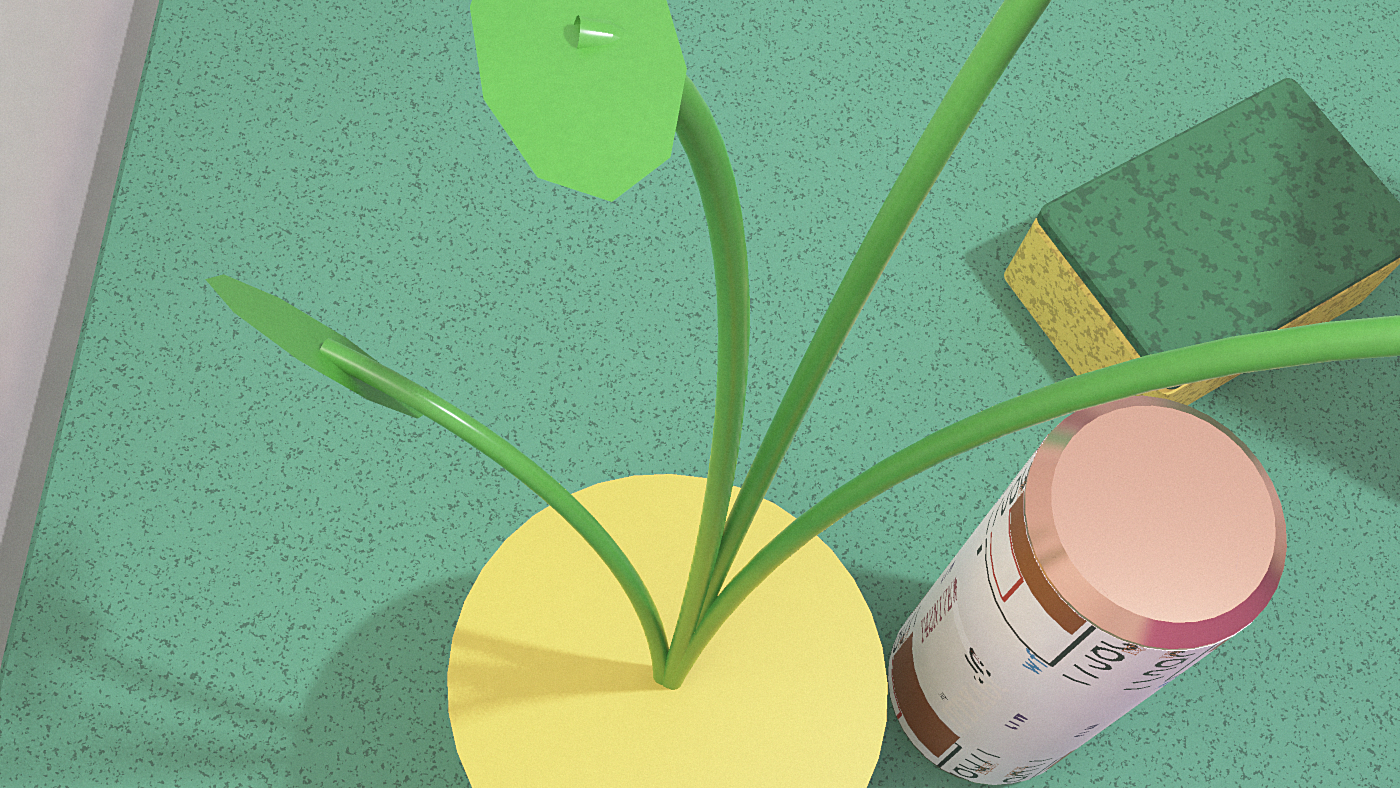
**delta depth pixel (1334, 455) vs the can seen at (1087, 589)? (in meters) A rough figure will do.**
The additional distance from the camera to pixel (1334, 455), beyond the can seen at (1087, 589), is 0.17 m.

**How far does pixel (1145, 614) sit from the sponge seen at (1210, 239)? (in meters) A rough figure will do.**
Pixel (1145, 614) lies at a distance from the sponge seen at (1210, 239) of about 0.18 m.

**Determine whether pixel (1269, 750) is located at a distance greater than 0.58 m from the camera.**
No

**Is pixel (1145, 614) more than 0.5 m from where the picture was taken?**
No

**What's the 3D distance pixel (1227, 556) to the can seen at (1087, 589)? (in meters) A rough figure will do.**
The actual distance between pixel (1227, 556) and the can seen at (1087, 589) is close to 0.03 m.

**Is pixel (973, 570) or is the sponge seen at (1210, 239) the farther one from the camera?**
Ranking pixel (973, 570) and the sponge seen at (1210, 239) by depth, the farther comes out as the sponge seen at (1210, 239).

